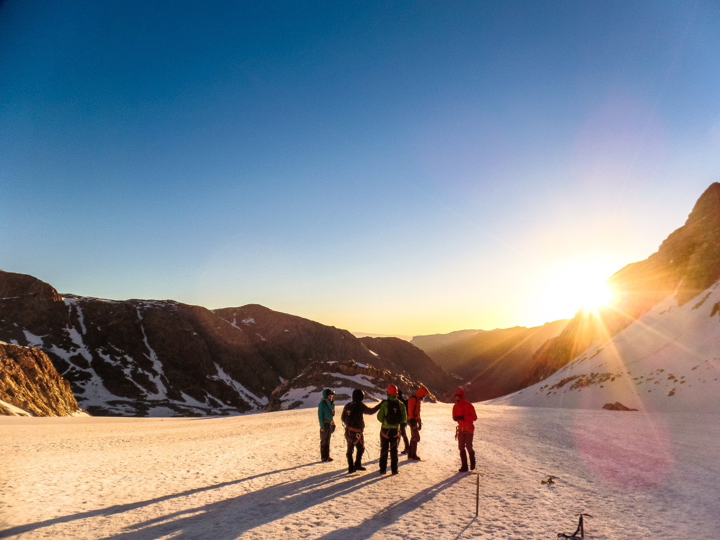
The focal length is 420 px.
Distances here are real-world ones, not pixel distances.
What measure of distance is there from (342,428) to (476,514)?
599 inches

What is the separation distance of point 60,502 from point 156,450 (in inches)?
267

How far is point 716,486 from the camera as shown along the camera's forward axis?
1009 cm

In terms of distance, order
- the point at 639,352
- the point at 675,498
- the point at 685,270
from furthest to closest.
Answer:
the point at 685,270, the point at 639,352, the point at 675,498

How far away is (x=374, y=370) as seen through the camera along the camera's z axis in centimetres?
7319

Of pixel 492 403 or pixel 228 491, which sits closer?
pixel 228 491

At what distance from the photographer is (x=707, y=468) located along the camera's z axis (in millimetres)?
12125

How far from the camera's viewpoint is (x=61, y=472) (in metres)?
11.1

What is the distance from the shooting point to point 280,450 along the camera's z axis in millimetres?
15016

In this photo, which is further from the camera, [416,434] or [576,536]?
[416,434]

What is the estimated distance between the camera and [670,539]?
6914mm

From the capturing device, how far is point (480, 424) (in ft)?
76.6

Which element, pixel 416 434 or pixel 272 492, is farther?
pixel 416 434

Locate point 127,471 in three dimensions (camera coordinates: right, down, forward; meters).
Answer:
(-6.42, 5.56, 11.57)

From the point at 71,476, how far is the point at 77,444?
6480 millimetres

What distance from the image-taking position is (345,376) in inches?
2724

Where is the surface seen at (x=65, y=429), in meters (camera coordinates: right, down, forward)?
(-15.50, 8.38, 22.03)

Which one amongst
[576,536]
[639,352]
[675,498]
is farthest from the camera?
[639,352]

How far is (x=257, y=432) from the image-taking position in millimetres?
20188

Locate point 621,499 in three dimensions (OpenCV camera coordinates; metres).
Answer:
(5.74, 5.03, 9.18)

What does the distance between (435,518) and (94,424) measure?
26433mm

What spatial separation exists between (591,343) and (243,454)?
246ft

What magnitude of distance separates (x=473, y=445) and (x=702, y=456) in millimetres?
7344
